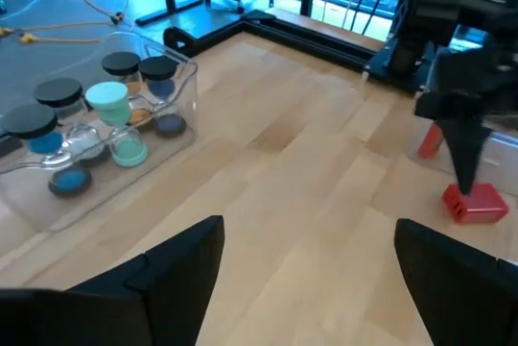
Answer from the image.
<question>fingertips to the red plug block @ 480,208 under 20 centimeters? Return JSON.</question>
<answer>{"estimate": false}</answer>
